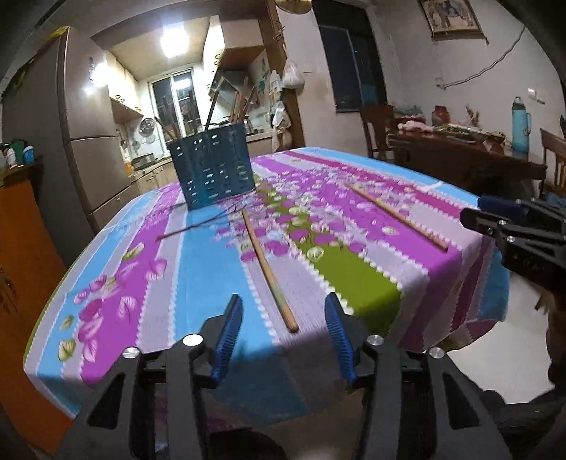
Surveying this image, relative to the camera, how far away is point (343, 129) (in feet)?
5.518

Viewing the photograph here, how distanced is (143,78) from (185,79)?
73.3 centimetres

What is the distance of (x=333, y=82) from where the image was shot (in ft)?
4.898

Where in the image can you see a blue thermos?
(522,124)

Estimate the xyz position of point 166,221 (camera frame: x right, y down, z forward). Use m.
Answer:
(-0.222, -0.037, 0.376)

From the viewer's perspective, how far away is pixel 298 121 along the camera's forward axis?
4.960 feet

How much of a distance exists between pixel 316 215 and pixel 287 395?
214mm

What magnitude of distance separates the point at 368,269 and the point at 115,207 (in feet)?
3.890

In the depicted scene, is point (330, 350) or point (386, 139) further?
point (386, 139)

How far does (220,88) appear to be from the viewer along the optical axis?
7.131ft

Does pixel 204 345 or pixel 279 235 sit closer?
pixel 204 345

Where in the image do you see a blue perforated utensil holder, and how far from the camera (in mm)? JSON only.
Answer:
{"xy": [212, 166], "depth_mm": 371}

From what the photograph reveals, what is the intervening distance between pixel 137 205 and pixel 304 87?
148.5cm

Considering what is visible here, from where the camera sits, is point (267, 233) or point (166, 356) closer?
point (166, 356)

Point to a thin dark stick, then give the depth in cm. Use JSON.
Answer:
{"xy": [191, 226], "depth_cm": 32.7}

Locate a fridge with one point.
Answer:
[88,117]

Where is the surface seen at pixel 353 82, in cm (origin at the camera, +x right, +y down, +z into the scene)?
(67.9, -151.1, 159.6)

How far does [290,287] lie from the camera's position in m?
0.177

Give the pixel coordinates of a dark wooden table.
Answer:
(460, 149)

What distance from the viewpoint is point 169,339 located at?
0.144 m

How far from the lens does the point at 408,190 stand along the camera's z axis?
310 millimetres

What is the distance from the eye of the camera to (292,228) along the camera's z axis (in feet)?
0.866
